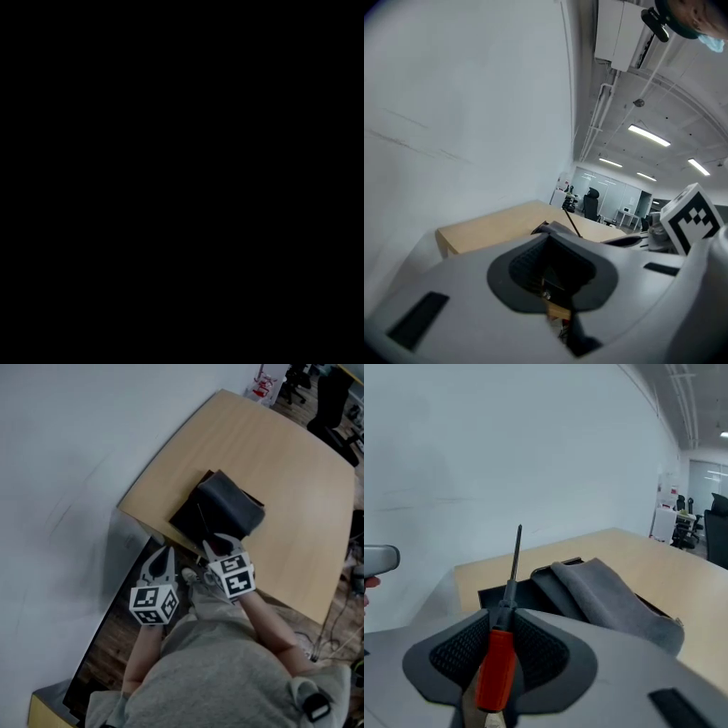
Would you say the point at x=630, y=539 or the point at x=522, y=476 is farther from the camera?
point at x=630, y=539
how about the point at x=457, y=447, is it farther than 5.9 in from the camera
True or false?
True.
Can you tell if the point at x=593, y=437 is closer to the camera than the point at x=588, y=582? True or false?
False.
how far apart the point at x=457, y=447 and the point at x=588, y=582
Report lengths in inches. Leave out the unit.
18.5
Depth to the point at x=594, y=544, please. Report lengths in inches. Leave out the unit.
25.8
